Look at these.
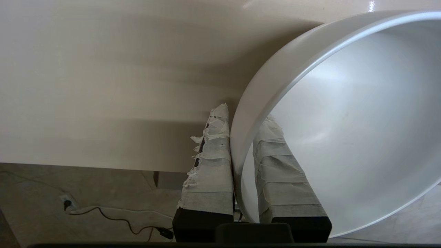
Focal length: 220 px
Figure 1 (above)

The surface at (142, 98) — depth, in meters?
0.16 m
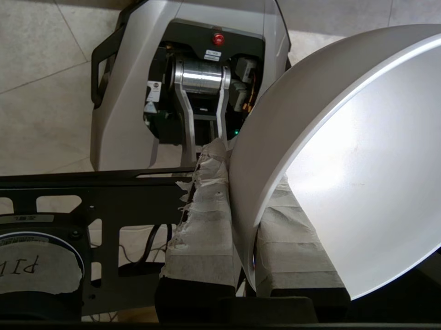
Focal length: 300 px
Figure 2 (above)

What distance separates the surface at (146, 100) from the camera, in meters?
0.84 m
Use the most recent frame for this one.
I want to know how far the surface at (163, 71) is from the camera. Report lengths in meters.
0.80 m
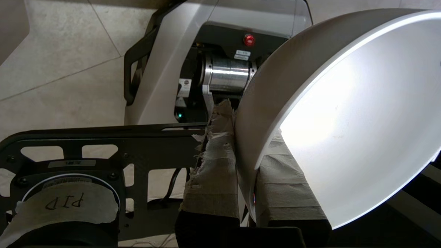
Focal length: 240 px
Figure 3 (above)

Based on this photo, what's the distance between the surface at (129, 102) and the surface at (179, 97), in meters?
0.14 m
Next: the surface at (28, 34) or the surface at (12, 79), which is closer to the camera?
the surface at (28, 34)
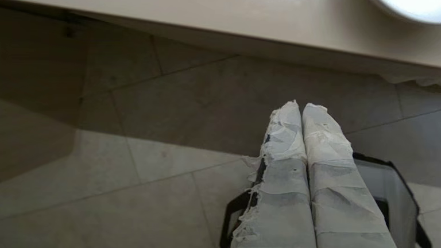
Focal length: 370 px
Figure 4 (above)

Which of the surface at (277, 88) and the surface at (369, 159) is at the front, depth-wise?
the surface at (369, 159)
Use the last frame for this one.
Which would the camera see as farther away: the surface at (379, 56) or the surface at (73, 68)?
the surface at (73, 68)
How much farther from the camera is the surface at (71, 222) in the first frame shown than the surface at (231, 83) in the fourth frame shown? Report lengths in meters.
0.33 m
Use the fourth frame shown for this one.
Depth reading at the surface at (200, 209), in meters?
1.29 m
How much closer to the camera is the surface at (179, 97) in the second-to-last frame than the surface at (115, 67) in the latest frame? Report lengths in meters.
0.57 m
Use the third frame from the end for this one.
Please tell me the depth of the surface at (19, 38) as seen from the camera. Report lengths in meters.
0.83 m
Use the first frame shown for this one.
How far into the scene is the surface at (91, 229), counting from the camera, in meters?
1.62 m
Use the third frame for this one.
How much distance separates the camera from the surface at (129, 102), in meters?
0.67 m
